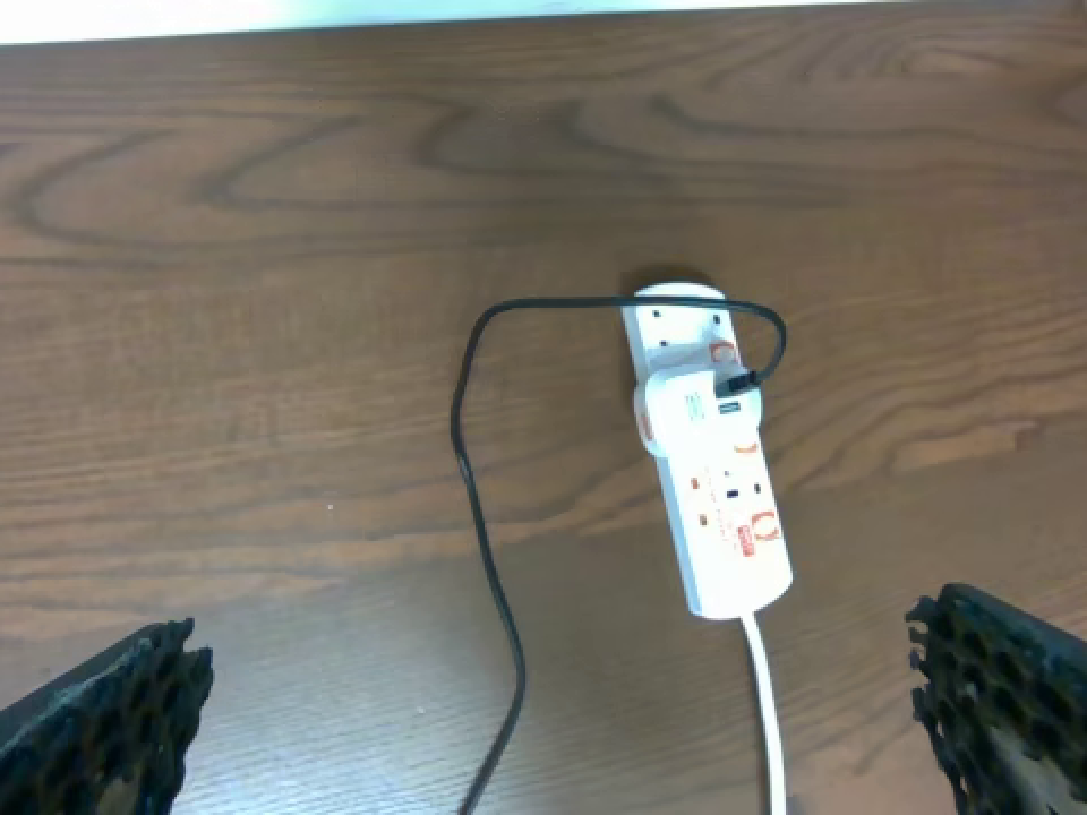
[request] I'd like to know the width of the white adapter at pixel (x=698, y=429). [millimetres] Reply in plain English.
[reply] For the white adapter at pixel (x=698, y=429), the width is 67 mm.
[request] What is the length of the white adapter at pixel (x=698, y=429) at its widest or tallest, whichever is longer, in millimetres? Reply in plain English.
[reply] The maximum extent of the white adapter at pixel (x=698, y=429) is roughly 192 mm.
